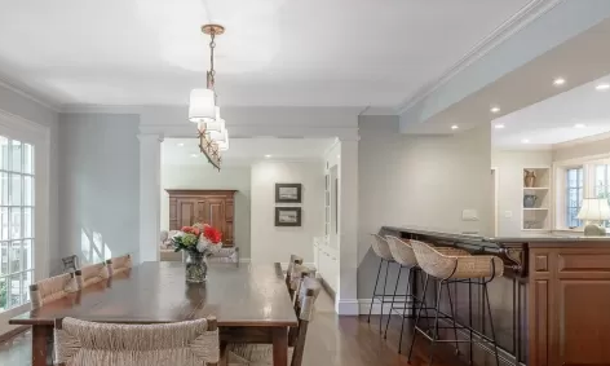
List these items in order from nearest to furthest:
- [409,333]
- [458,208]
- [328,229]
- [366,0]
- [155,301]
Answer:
1. [155,301]
2. [366,0]
3. [409,333]
4. [458,208]
5. [328,229]

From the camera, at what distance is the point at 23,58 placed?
3961 millimetres

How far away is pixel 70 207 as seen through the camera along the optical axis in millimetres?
5683

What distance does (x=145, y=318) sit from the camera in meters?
1.97

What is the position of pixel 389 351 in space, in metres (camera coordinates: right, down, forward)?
(0.71, 1.42, 4.34)

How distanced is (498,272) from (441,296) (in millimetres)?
1726

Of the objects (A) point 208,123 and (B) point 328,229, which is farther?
(B) point 328,229

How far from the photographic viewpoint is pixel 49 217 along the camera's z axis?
214 inches

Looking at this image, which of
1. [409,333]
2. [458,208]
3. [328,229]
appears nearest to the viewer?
[409,333]

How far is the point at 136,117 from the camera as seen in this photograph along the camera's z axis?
229 inches

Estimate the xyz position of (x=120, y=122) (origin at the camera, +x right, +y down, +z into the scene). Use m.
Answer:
(-2.10, -0.69, 5.81)

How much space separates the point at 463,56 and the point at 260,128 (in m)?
2.49

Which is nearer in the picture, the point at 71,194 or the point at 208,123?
the point at 208,123

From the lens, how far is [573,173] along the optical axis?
8.94 metres

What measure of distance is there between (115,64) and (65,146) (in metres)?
2.08

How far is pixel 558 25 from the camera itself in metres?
2.97

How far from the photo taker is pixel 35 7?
299 cm

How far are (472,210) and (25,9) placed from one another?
16.0 ft

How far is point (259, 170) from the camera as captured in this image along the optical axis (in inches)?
417

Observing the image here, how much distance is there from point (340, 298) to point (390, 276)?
63cm

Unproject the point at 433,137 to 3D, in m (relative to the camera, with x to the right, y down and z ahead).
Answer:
(1.46, -0.51, 6.07)

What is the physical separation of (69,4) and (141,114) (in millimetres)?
2895

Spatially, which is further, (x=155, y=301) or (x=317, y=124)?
(x=317, y=124)
